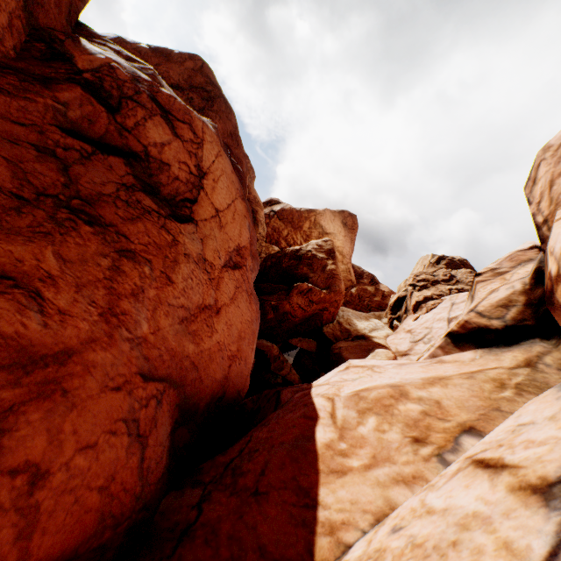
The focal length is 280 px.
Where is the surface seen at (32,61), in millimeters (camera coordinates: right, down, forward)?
(-7607, -6719, 8617)

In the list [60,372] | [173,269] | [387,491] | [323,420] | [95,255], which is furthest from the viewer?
[173,269]

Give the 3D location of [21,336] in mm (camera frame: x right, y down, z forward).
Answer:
(-3921, 843, 4246)

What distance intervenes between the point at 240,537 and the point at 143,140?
11.9m

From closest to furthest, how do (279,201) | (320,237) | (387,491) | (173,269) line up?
(387,491), (173,269), (320,237), (279,201)

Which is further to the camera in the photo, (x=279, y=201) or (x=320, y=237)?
(x=279, y=201)

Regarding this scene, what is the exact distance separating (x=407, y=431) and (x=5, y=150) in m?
11.1

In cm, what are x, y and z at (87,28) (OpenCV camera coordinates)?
(-841, -1096, 1220)

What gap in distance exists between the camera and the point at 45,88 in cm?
844

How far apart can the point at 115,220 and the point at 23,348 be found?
13.4 ft

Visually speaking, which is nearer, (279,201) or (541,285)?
(541,285)

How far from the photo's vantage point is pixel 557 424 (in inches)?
137

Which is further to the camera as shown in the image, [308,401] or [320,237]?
[320,237]

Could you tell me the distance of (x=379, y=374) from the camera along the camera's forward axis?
8.63 meters

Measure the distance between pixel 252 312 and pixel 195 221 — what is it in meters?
5.48

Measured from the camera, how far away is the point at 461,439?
18.8ft

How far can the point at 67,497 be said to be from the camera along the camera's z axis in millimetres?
4211

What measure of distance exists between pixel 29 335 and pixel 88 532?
3.55 m

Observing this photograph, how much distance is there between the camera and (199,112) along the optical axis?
27984 mm

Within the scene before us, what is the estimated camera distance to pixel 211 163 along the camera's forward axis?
12.5 meters

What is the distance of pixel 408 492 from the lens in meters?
5.15

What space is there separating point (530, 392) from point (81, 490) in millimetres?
8930

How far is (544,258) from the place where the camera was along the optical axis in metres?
6.75
